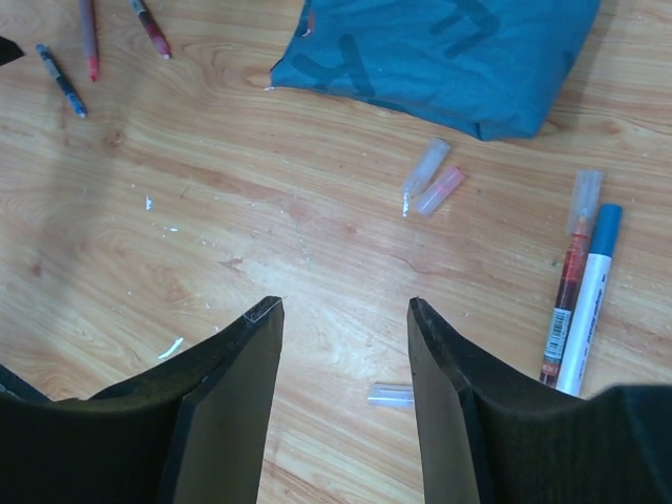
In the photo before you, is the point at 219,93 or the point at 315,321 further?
the point at 219,93

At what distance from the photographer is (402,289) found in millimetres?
317

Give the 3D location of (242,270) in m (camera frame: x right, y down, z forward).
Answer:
(-0.077, 0.015, 0.380)

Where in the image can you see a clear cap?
(390, 395)

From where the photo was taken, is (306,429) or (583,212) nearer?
(583,212)

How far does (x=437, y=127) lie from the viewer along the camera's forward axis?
12.32 inches

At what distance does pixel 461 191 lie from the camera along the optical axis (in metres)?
0.303

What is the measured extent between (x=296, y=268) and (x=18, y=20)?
0.482 metres

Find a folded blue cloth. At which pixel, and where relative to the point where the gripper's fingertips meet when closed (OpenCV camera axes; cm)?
(448, 54), offset (6.4, -13.7, 11.5)

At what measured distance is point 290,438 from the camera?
350 millimetres

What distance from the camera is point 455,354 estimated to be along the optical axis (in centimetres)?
9.4

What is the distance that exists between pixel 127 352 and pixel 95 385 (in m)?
0.056

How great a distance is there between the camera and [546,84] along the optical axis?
0.243m

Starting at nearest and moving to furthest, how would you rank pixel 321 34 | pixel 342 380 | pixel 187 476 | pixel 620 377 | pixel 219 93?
pixel 187 476
pixel 620 377
pixel 321 34
pixel 342 380
pixel 219 93

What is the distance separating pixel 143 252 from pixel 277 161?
16.4 cm

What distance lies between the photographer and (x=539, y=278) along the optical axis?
27.7 cm

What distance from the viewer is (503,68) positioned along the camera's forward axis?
248 mm

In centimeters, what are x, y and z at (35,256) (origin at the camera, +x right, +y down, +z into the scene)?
(-32.4, 0.5, 50.4)

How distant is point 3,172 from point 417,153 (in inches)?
19.43
